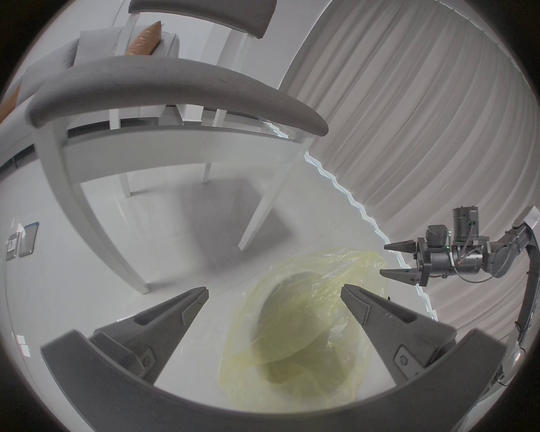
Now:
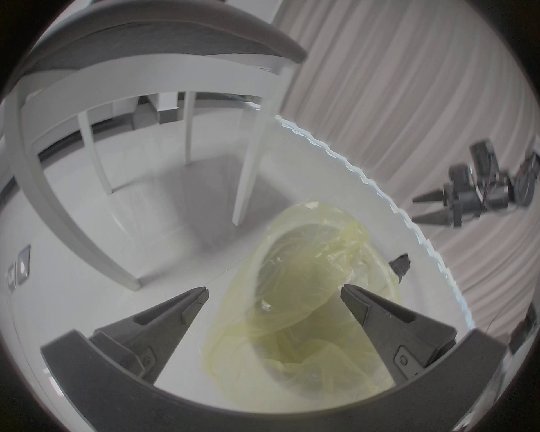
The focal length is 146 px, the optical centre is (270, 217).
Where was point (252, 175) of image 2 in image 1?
[264, 215]
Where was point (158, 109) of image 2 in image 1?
[183, 118]
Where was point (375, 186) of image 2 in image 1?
[374, 223]
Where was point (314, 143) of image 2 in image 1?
[323, 173]
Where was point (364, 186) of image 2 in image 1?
[363, 223]
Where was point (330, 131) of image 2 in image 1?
[340, 165]
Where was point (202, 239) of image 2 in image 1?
[209, 258]
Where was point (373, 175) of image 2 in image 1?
[374, 213]
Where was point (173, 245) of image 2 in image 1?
[183, 259]
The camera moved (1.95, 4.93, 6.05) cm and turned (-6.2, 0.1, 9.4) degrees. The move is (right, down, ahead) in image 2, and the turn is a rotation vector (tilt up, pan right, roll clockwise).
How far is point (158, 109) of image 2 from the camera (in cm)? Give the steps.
Match in image 1: (183, 118)
Lens distortion: too large to triangulate
Depth by eye ≈ 65.7 cm
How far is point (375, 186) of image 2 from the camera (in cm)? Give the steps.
Match in image 1: (374, 223)
Lens distortion: too large to triangulate
Depth by eye ≈ 111.3 cm
